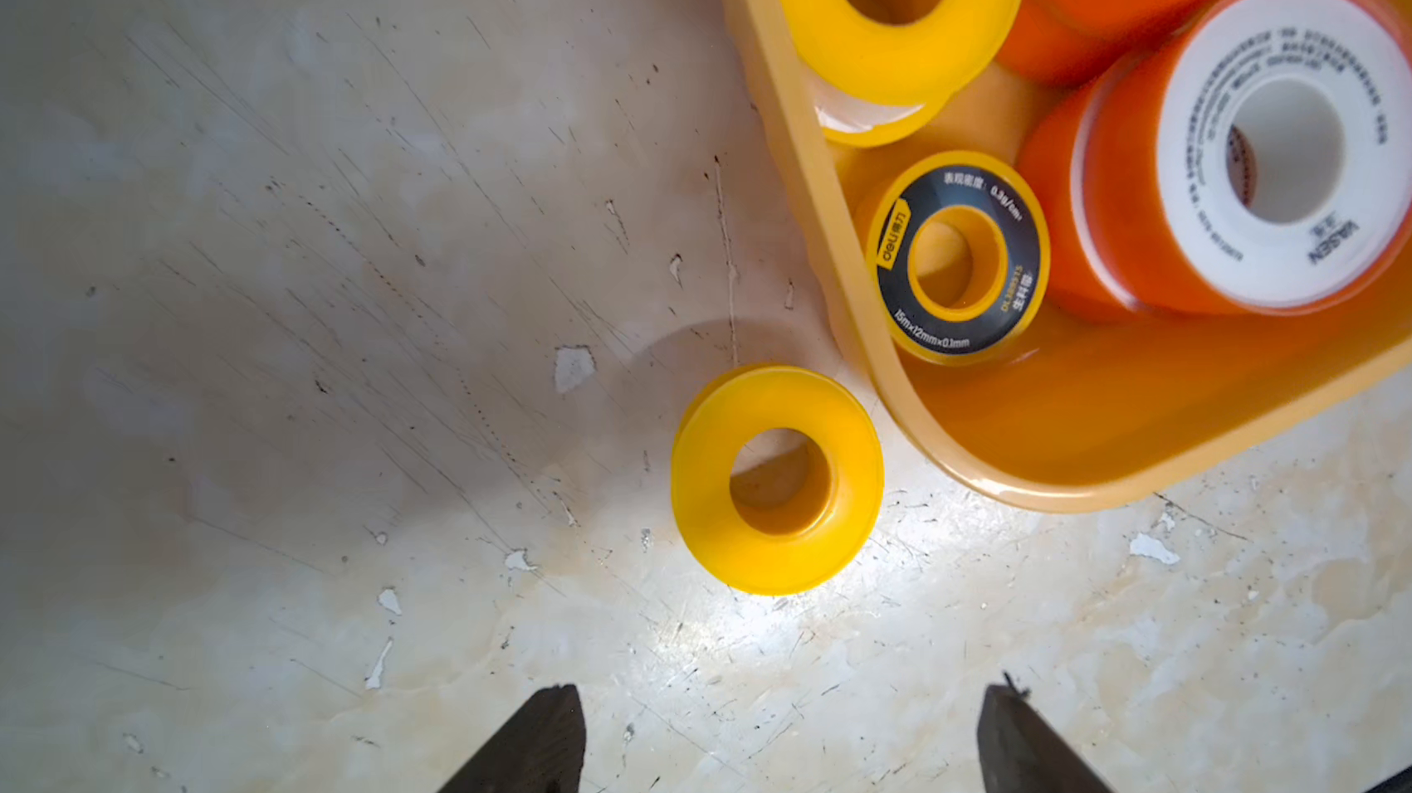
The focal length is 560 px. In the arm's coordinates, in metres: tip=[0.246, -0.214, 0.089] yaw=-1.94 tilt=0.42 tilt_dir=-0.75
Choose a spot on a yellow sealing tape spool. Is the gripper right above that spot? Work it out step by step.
Yellow sealing tape spool: at (774, 549)
Going straight down, the gripper lands at: (732, 600)
Error right in the picture ≈ 0.011 m
Error up in the picture ≈ 0.012 m
Picture right, in the arm's axes = (cos(yaw), sin(yaw)) = (cos(-1.94), sin(-1.94)) = (-0.361, -0.933)
Picture up, in the arm's axes = (-sin(yaw), cos(yaw)) = (0.933, -0.361)
Move = error right · picture right + error up · picture up = 0.011 · (-0.361, -0.933) + 0.012 · (0.933, -0.361) = (0.007, -0.015) m
New position = tip + move = (0.246, -0.214) + (0.007, -0.015) = (0.253, -0.229) m
Distance to move = √(0.007² + (-0.015)²) = 0.017 m
Lined up (within 0.02 m)? 0.017 < 0.02, so yes
